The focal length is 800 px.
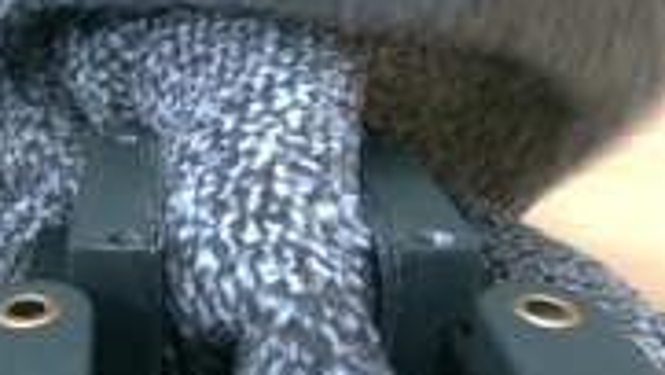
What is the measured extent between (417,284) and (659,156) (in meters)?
0.184

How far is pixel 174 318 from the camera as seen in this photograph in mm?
77

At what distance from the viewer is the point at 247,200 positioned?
0.078 metres

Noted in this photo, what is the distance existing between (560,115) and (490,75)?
0.012 metres

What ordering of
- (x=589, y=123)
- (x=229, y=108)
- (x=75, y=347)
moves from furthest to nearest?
(x=589, y=123) → (x=229, y=108) → (x=75, y=347)

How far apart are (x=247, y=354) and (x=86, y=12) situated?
0.044 m

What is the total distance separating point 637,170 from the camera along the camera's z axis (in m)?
0.241

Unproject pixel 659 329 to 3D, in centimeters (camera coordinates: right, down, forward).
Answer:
(3.7, 1.6, 10.3)

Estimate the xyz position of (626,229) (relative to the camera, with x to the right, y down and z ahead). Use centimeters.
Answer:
(7.4, 1.0, 22.6)

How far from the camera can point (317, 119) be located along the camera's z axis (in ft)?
0.275

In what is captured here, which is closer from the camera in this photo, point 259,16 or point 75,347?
point 75,347

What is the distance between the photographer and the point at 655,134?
249 mm

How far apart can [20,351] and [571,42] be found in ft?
0.228

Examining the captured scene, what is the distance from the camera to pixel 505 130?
11.1 cm

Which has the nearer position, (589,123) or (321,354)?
(321,354)

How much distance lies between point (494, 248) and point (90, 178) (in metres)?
0.054

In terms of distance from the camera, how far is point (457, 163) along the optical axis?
0.118 meters

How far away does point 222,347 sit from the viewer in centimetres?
7.5

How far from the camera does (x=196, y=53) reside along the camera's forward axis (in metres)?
0.088

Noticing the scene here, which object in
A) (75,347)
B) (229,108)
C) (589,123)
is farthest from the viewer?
(589,123)

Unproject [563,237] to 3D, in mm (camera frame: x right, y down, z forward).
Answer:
(60, 13, 230)

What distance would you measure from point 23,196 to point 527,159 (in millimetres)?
68

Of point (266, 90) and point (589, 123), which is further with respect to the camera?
point (589, 123)
